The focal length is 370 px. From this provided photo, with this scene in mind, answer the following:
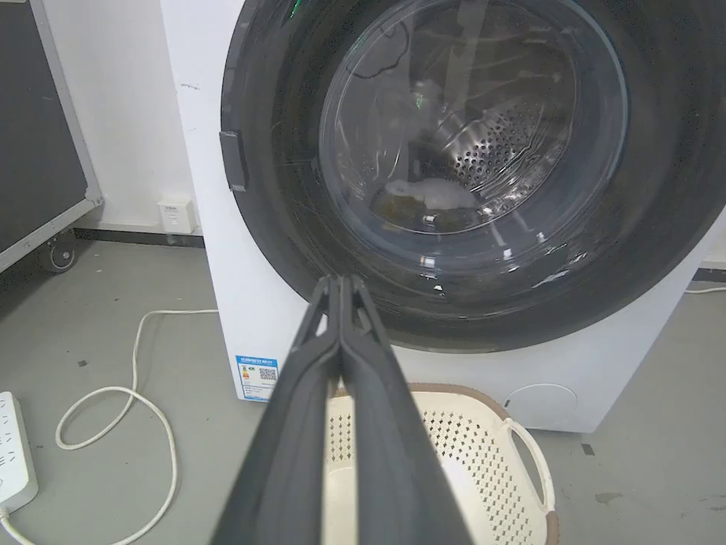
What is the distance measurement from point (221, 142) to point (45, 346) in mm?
767

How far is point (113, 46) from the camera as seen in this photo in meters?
0.827

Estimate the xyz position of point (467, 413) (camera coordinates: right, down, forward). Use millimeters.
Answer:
(152, 207, 551)

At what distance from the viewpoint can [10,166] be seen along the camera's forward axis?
2.492 ft

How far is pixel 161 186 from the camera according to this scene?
103.5 cm

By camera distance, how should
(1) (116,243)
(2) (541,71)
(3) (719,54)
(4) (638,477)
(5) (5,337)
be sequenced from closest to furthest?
1. (3) (719,54)
2. (2) (541,71)
3. (4) (638,477)
4. (5) (5,337)
5. (1) (116,243)

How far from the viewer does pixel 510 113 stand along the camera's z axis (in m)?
0.401

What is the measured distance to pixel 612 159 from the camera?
38.2cm

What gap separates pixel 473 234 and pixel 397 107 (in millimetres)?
179

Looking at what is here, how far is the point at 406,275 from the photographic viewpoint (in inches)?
18.01

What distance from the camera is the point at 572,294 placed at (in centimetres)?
41.9

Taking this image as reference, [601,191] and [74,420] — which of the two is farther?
[74,420]

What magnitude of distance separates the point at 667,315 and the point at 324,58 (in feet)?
1.707

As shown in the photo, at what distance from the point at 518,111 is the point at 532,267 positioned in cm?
17.3

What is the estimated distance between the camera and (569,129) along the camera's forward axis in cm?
40.3

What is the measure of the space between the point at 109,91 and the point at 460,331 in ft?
3.388

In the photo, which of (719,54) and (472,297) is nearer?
(719,54)

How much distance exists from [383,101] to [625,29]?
8.64 inches

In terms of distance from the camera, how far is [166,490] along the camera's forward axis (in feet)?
1.793

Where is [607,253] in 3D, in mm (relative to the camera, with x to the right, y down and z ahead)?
(255, -19, 392)

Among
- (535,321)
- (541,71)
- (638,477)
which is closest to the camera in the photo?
(541,71)

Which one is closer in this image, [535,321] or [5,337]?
[535,321]

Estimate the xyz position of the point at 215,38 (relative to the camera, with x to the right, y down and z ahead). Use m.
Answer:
(-0.144, -0.228, 0.344)
